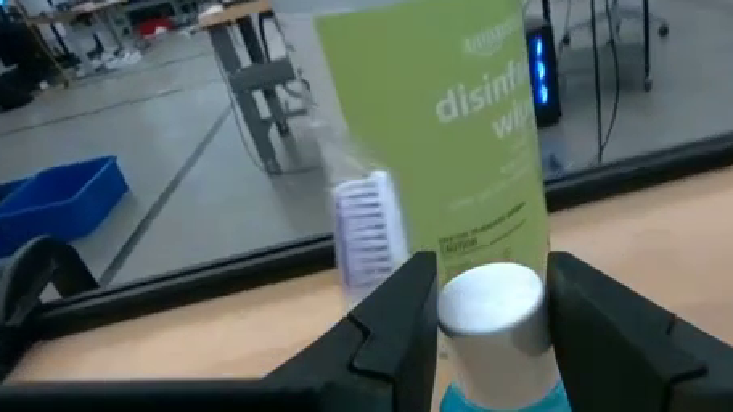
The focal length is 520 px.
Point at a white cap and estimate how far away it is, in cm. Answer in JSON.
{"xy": [494, 325], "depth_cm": 9.6}
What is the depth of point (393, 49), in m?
0.194
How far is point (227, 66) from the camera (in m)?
2.466
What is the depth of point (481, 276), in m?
0.108
